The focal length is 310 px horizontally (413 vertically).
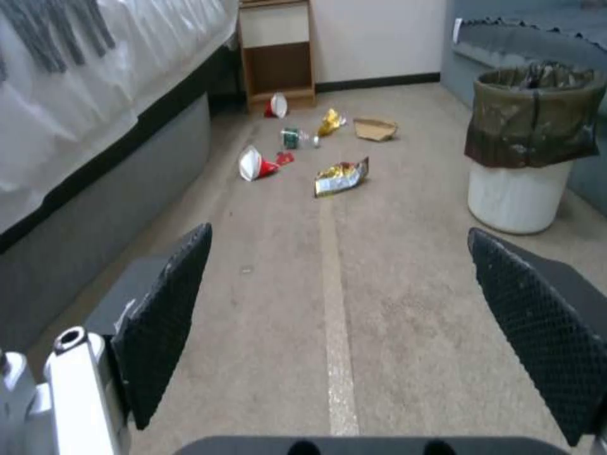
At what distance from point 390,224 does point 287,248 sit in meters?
0.278

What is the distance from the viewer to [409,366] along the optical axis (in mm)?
504

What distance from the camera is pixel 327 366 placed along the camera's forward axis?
1.678ft

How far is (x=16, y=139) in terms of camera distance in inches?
17.13

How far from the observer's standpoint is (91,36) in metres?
0.582

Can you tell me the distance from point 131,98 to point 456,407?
2.568 ft

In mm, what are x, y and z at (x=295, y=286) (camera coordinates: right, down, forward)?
(-17, 90, 660)

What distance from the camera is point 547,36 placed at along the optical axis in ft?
3.010

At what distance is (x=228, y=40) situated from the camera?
153.9 cm

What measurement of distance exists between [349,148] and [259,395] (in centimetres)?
91.6

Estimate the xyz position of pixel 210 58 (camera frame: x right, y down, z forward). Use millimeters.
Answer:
(-393, -544, 1302)

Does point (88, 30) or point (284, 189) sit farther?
point (284, 189)

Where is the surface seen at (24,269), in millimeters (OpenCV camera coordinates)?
(-512, 54, 564)

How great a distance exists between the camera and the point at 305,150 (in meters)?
1.250

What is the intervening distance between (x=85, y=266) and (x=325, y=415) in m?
0.609

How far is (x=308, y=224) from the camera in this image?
0.847 meters

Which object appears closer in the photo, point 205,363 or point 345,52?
point 205,363

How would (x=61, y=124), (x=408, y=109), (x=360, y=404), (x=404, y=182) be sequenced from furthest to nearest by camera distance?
(x=408, y=109)
(x=404, y=182)
(x=61, y=124)
(x=360, y=404)

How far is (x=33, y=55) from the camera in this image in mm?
462

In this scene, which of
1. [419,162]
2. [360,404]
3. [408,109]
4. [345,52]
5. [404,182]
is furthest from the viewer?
[345,52]

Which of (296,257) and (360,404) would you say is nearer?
(360,404)

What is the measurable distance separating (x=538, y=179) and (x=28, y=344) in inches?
42.03

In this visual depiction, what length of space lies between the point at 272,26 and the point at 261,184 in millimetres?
827
